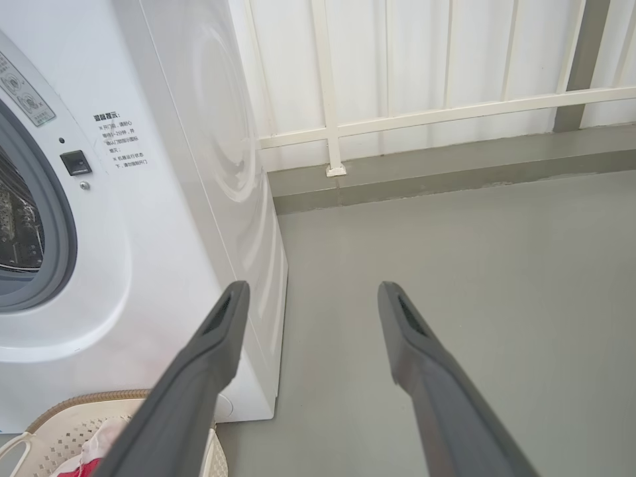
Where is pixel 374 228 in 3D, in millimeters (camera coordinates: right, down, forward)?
(160, -29, 948)

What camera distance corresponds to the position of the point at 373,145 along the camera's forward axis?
4.019ft

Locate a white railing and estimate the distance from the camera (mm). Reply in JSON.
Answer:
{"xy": [445, 114], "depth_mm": 1074}

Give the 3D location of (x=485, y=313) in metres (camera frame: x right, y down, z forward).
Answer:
(0.322, 0.145, 0.641)

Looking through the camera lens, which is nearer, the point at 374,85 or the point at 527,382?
the point at 527,382

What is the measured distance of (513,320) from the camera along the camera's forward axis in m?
0.619

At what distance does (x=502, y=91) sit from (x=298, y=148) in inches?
27.33

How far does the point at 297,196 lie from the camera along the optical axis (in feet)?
3.484

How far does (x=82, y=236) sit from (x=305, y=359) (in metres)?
0.427

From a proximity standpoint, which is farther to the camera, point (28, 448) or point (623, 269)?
point (623, 269)

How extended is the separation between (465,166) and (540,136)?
1.167ft

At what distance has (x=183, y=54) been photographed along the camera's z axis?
1.064 feet

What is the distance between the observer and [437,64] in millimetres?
1037

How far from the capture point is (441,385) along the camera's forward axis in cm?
6.9

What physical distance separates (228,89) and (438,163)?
839 mm

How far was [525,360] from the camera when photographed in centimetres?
55.0

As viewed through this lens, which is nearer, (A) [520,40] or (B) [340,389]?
(B) [340,389]

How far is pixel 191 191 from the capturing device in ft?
1.012
